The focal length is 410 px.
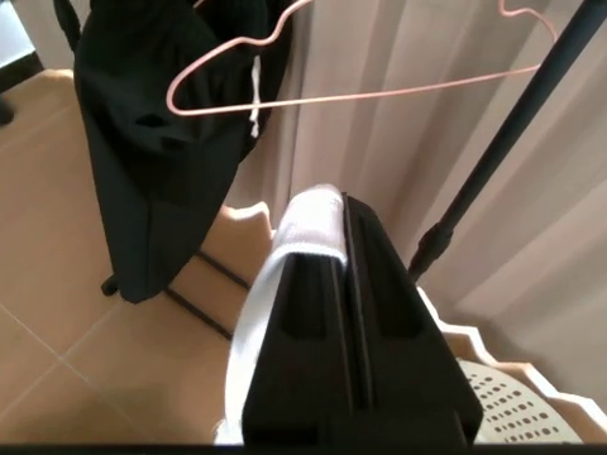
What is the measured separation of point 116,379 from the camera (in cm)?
118.5

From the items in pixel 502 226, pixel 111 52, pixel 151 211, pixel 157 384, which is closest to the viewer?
pixel 111 52

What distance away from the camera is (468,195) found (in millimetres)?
459

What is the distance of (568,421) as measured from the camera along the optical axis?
48.86 inches

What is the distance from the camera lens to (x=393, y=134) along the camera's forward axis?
97.8cm

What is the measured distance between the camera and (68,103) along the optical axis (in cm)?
175.8

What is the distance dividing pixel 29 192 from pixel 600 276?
70.00 inches

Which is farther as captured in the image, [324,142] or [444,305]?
[444,305]

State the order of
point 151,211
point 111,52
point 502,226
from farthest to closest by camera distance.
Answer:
1. point 502,226
2. point 151,211
3. point 111,52

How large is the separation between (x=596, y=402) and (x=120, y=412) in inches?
54.69

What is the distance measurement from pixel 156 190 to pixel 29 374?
33.94 inches

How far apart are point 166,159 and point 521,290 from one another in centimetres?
94.3

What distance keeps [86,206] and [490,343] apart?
1474 millimetres

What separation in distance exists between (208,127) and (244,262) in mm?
855

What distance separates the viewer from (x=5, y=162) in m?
1.56

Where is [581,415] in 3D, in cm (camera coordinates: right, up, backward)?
(85.5, -57.9, -125.1)

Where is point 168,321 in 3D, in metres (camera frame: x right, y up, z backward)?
(-0.424, -0.296, -1.293)

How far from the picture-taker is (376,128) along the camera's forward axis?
3.198 ft

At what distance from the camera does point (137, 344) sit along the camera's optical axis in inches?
49.03

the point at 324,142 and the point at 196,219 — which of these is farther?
the point at 324,142

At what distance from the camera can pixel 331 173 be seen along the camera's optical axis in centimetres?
119.3

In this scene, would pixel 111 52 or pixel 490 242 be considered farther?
pixel 490 242

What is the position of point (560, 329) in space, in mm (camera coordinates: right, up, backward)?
(687, -272, -1088)
